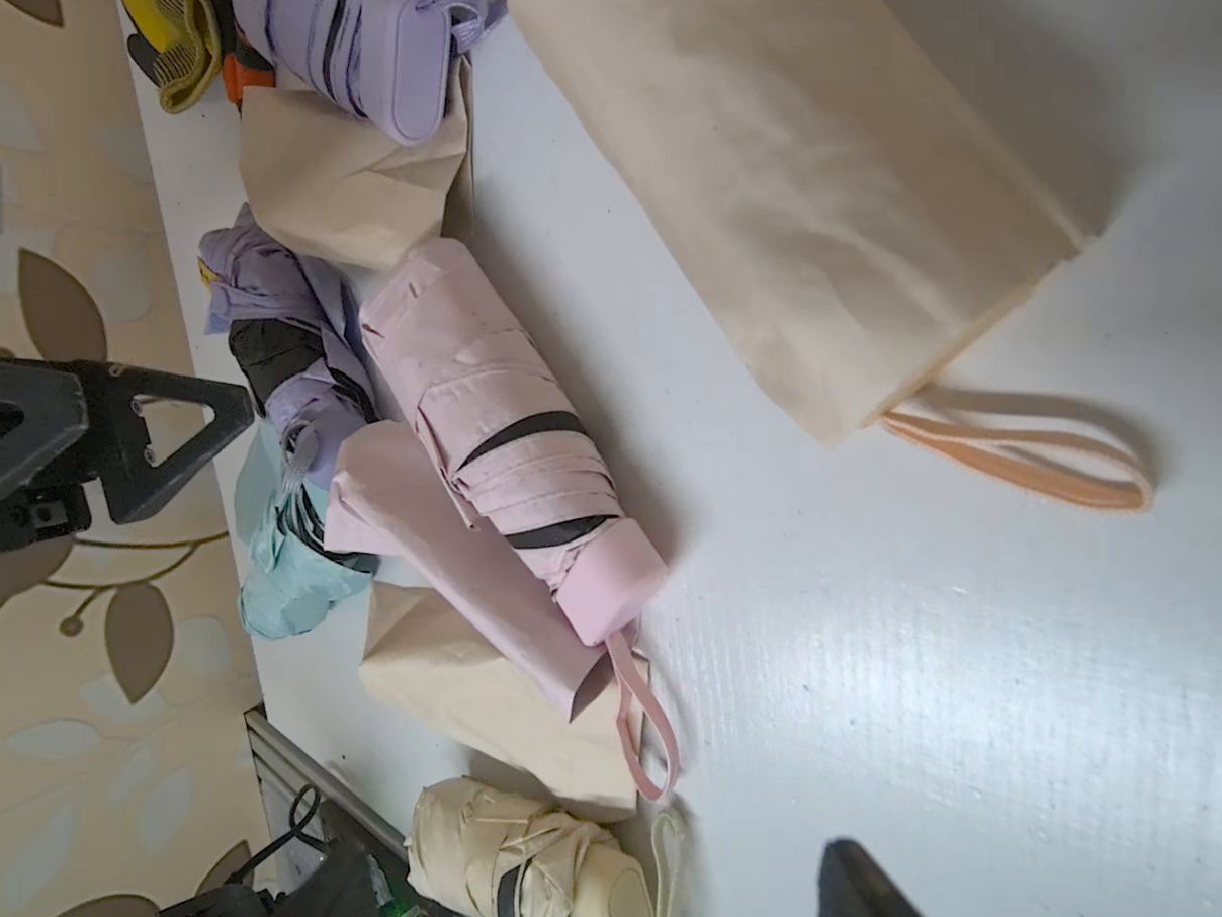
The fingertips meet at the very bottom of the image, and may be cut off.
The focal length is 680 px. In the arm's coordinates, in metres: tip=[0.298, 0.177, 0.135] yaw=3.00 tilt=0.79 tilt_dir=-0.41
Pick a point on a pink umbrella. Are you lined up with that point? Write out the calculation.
Pink umbrella: pixel (496, 427)
Going straight down, the gripper lands at: (929, 599)
Gap right in the picture ~ -0.141 m
Gap up in the picture ~ 0.029 m
Picture right, in the arm's axes = (cos(yaw), sin(yaw)) = (cos(3.00), sin(3.00)) = (-0.990, 0.141)
Picture up, in the arm's axes = (-sin(yaw), cos(yaw)) = (-0.141, -0.990)
Move = gap right * picture right + gap up * picture up = -0.141 * (-0.990, 0.141) + 0.029 * (-0.141, -0.990) = (0.136, -0.049) m
New position = tip + move = (0.298, 0.177) + (0.136, -0.049) = (0.434, 0.128) m
Length of the move = sqrt(0.136**2 + (-0.049)**2) = 0.145 m
Lined up (within 0.02 m)? 0.145 >= 0.02, so no
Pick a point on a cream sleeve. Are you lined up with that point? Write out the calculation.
Cream sleeve: pixel (791, 143)
Going straight down, the gripper lands at: (929, 599)
Gap right in the picture ~ -0.035 m
Gap up in the picture ~ 0.106 m
Picture right, in the arm's axes = (cos(yaw), sin(yaw)) = (cos(3.00), sin(3.00)) = (-0.990, 0.141)
Picture up, in the arm's axes = (-sin(yaw), cos(yaw)) = (-0.141, -0.990)
Move = gap right * picture right + gap up * picture up = -0.035 * (-0.990, 0.141) + 0.106 * (-0.141, -0.990) = (0.020, -0.110) m
New position = tip + move = (0.298, 0.177) + (0.020, -0.110) = (0.318, 0.067) m
Length of the move = sqrt(0.020**2 + (-0.110)**2) = 0.112 m
Lined up (within 0.02 m)? 0.112 >= 0.02, so no
